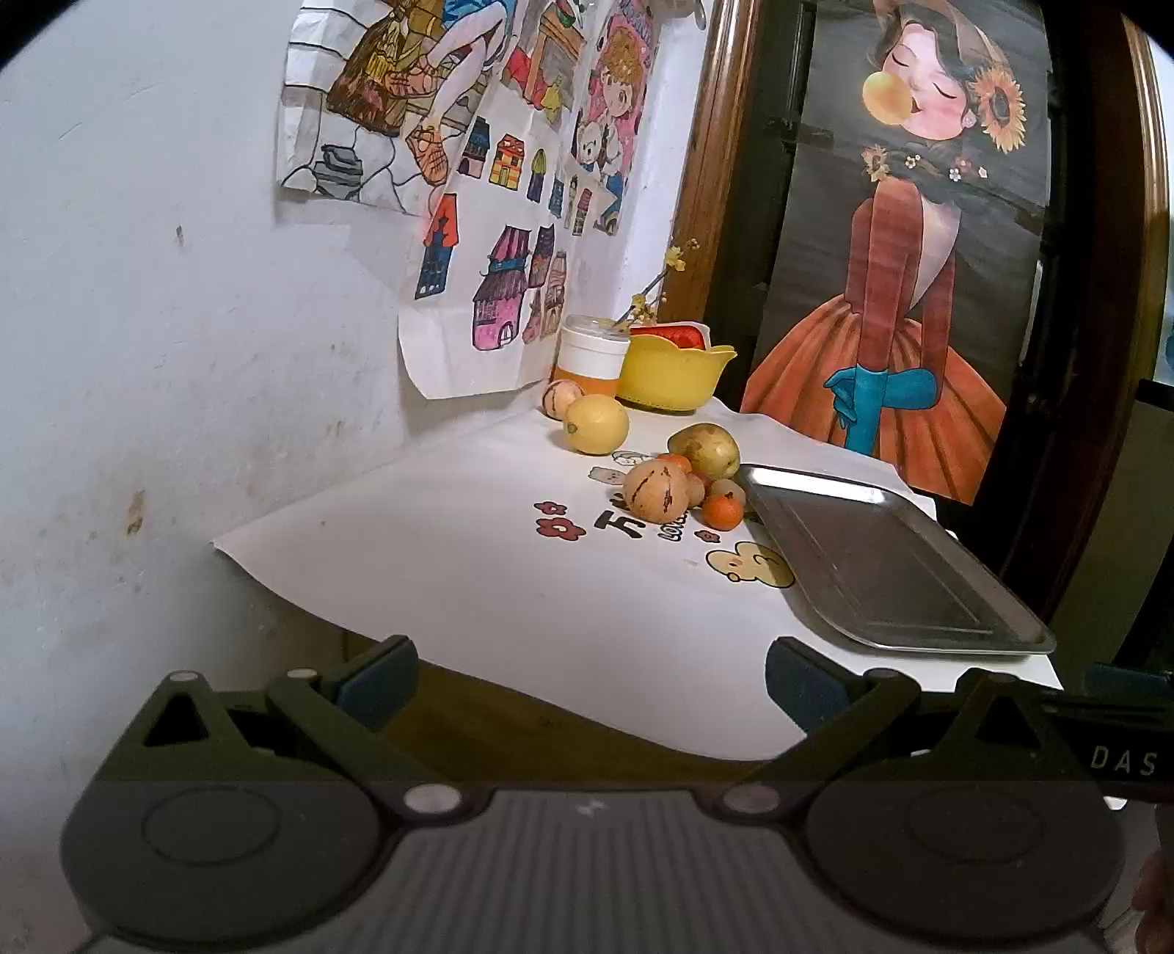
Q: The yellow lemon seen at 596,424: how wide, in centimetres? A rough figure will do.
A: 6 centimetres
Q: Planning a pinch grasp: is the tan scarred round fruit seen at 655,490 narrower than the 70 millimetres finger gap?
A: yes
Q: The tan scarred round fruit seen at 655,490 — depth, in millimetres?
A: 356 millimetres
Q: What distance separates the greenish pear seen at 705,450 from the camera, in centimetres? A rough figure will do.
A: 45 centimetres
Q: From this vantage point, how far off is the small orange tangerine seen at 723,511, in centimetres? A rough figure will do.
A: 38 centimetres
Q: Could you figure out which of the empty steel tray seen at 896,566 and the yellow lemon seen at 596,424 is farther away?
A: the yellow lemon
